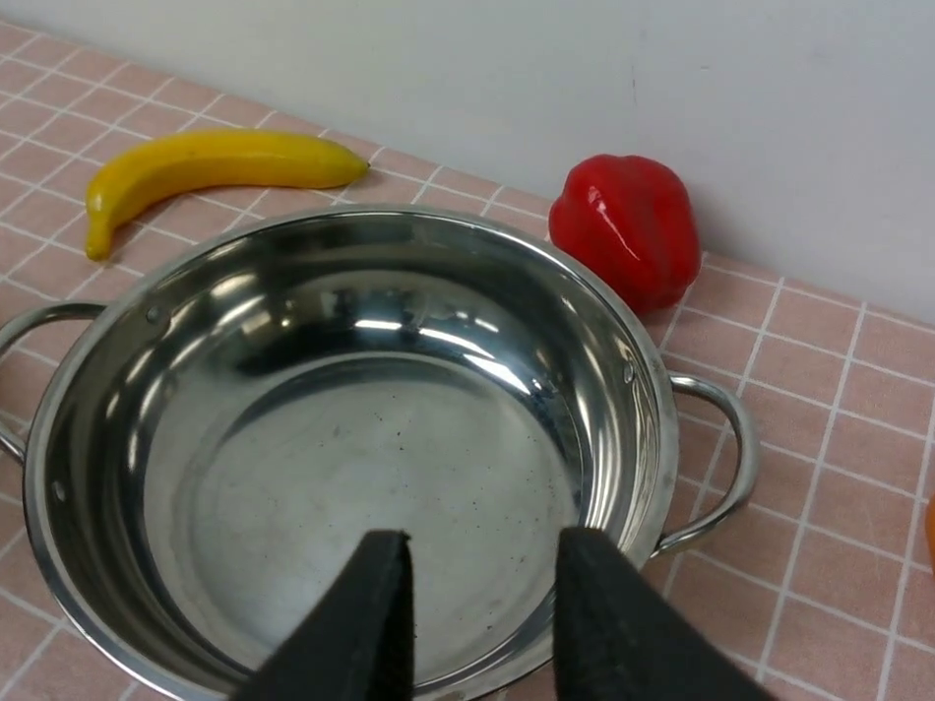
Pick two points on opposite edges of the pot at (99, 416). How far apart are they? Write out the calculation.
Actual span ≈ 27.3 cm
Edge pixels: (49, 588), (652, 344)
Span in pixels = √((652 − 49)² + (588 − 344)²) = 650 px
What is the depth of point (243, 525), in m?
0.433
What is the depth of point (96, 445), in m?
0.413
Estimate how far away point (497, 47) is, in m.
0.555
